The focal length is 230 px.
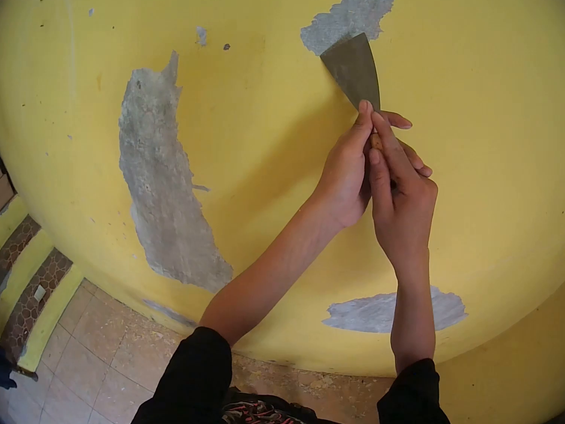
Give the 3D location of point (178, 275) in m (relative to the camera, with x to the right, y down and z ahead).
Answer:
(-0.326, 0.200, 0.650)

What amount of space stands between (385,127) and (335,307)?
0.527m

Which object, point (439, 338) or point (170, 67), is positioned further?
point (439, 338)

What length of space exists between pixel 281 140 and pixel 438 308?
2.091 feet

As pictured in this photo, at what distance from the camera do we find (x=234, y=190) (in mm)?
375

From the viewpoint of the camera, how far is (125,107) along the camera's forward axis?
300mm

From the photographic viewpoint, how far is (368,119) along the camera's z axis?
20.1cm

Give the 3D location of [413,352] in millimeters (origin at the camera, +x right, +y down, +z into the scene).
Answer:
(214, 231, 278)

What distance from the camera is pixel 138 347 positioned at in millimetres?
1112

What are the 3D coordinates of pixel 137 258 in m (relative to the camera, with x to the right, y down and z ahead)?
(-0.505, 0.167, 0.673)

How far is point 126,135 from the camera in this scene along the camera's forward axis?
1.123 ft

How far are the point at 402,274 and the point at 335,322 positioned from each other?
1.695 feet

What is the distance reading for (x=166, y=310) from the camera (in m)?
0.965

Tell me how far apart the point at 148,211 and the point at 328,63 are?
481 mm

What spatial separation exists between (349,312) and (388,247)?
464 millimetres

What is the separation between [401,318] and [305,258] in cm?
17.3

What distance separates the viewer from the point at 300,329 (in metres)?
0.741

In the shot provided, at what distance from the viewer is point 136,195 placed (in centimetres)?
44.1

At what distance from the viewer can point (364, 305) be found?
1.835 feet
